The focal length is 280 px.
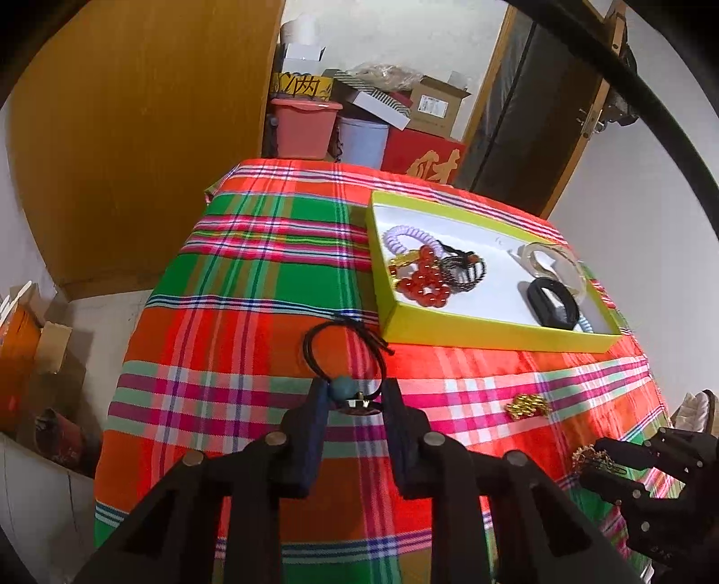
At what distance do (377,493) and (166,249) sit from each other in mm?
808

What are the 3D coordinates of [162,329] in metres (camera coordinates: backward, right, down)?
(-0.137, -0.118, 0.009)

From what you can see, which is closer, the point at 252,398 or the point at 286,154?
the point at 252,398

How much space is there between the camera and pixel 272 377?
0.14m

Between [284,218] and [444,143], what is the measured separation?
108.9 cm

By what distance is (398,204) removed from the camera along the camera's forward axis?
253 millimetres

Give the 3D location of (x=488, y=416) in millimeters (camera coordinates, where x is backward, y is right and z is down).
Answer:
(-148, 81, 63)

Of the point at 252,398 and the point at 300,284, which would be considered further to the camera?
the point at 300,284

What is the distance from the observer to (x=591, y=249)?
1336 mm

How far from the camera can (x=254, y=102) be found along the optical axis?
17.14 inches

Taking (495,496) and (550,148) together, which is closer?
(495,496)

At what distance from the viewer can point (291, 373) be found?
0.14m

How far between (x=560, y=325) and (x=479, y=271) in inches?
3.72

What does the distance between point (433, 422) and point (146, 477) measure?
15.3 centimetres

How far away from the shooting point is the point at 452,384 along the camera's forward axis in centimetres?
15.8

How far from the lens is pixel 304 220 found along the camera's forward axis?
0.794 feet

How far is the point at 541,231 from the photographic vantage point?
0.40 m

